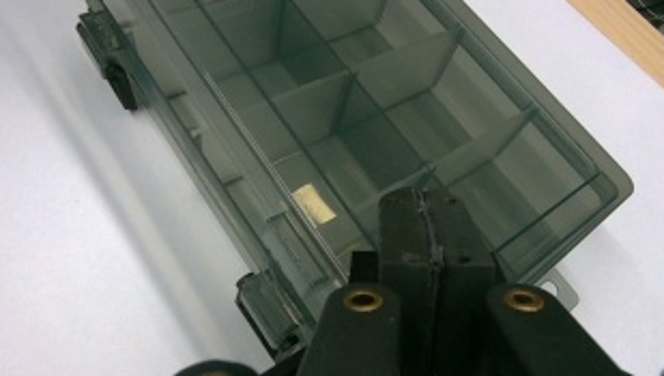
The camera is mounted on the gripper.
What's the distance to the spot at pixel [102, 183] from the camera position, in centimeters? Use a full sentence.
The spot at pixel [102, 183] sits 18.4 cm from the camera.

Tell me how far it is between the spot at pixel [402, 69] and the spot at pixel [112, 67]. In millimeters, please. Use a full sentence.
The vector from the spot at pixel [402, 69] to the spot at pixel [112, 67] has a length of 113 mm.

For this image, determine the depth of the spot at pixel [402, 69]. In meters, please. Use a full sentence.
The camera sees the spot at pixel [402, 69] at a depth of 0.202 m.

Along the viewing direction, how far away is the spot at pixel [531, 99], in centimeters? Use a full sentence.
From where the picture was taken, the spot at pixel [531, 99] is about 18.9 cm away.

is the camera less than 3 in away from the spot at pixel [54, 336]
No.

